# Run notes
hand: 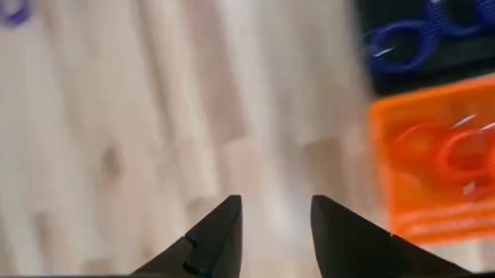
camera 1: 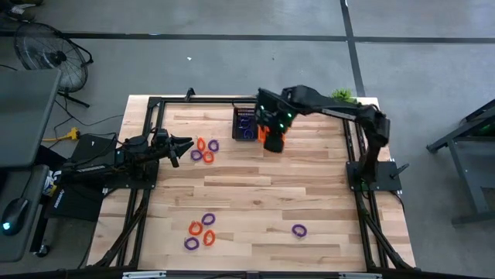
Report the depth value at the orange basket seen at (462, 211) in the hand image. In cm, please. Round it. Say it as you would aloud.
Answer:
twenty-seven centimetres
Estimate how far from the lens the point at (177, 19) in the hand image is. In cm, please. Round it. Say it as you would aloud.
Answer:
thirty-two centimetres
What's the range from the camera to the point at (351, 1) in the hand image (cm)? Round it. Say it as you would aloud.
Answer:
twenty-nine centimetres
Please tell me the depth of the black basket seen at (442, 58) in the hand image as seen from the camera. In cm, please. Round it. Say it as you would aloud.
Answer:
twenty-seven centimetres
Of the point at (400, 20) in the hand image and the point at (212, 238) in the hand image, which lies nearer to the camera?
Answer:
the point at (212, 238) in the hand image
